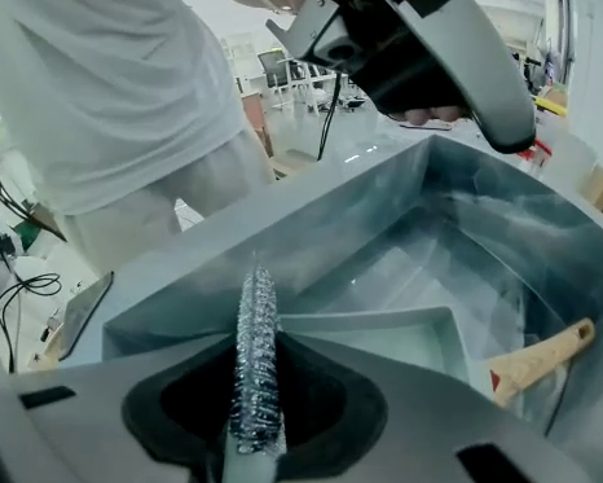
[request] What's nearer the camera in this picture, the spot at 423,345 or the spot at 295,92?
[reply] spot at 423,345
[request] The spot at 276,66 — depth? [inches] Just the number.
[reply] 115.8
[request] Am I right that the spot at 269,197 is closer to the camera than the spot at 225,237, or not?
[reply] no
